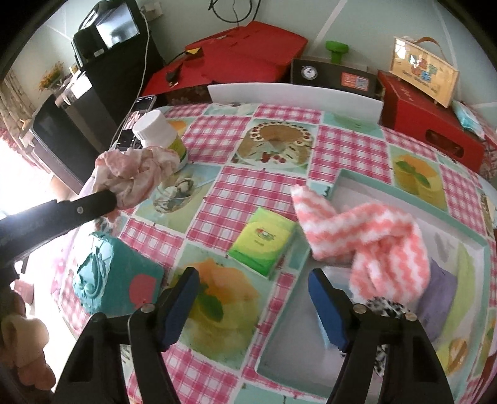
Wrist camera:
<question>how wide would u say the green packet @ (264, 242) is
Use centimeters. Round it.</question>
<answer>5 cm</answer>
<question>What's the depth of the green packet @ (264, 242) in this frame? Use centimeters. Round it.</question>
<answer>18 cm</answer>
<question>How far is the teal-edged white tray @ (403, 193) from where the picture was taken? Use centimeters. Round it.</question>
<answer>17 cm</answer>
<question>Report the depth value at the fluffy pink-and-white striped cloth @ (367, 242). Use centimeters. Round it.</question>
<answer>15 cm</answer>
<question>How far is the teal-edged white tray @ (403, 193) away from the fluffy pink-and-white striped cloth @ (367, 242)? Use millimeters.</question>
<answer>99 mm</answer>
